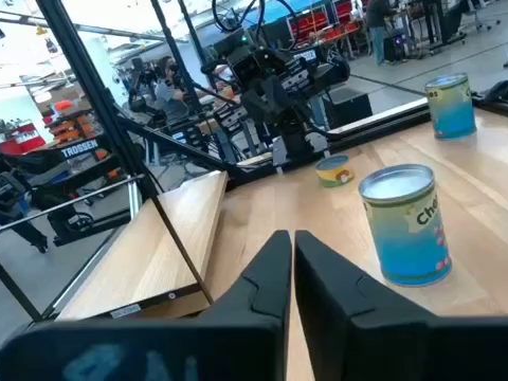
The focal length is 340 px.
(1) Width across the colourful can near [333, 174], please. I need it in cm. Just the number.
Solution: 5.0
